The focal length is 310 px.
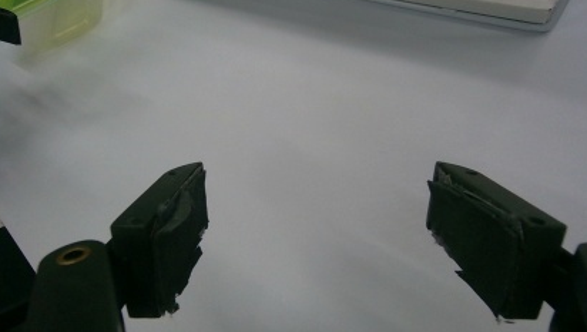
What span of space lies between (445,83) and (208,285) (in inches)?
7.42

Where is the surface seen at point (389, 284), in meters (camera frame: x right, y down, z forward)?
(0.048, 0.059, 0.154)

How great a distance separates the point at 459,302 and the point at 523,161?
81 millimetres

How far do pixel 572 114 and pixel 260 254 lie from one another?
7.31 inches

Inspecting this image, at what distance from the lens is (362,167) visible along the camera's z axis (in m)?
0.18

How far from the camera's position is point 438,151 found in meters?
0.18

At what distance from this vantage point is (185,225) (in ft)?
0.26

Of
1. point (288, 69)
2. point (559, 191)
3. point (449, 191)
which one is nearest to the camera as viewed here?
point (449, 191)

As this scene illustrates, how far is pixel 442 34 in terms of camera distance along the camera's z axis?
21.0 centimetres

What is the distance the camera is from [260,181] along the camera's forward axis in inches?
7.84

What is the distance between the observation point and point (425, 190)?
0.17 meters

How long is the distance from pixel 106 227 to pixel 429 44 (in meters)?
0.26

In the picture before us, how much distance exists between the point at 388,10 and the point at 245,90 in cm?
12.4

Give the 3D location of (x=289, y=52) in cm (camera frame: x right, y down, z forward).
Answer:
(-0.3, -9.0, 24.4)

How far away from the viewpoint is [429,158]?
17.6 cm

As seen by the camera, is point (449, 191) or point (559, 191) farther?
point (559, 191)

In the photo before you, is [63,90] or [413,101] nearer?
[413,101]

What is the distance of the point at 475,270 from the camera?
77mm

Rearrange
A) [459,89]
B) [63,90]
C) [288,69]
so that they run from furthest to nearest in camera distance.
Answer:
[63,90] > [288,69] > [459,89]

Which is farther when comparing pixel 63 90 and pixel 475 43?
pixel 63 90

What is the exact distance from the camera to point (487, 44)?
7.77 inches

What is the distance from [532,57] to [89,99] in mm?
351

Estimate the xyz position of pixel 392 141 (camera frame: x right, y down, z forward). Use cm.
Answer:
(6.0, -1.5, 18.6)
